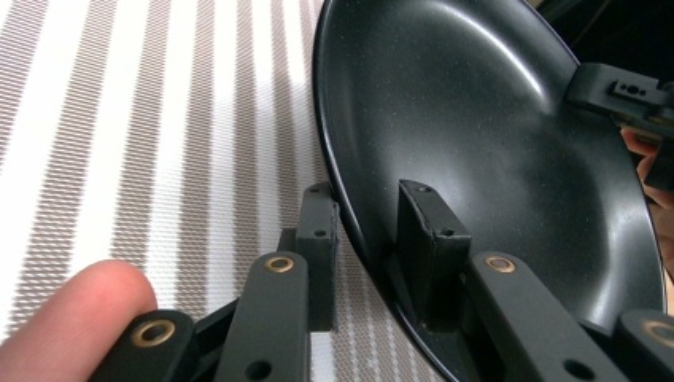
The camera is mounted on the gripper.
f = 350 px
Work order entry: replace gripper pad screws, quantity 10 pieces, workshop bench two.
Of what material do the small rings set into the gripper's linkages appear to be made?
Brass-coloured metal
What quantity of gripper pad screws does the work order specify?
10 pieces
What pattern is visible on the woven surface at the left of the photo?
The surface bears alternating light and darker greyish-brown stripes.
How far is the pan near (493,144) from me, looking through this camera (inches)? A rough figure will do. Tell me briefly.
8 in, roughly.
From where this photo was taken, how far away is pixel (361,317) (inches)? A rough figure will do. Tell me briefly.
It's 7 in away.
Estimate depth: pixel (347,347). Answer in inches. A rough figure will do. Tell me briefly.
I'd say 6 in.
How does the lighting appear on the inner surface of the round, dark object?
The light produces bright, glossy reflections along its curved inner surface.
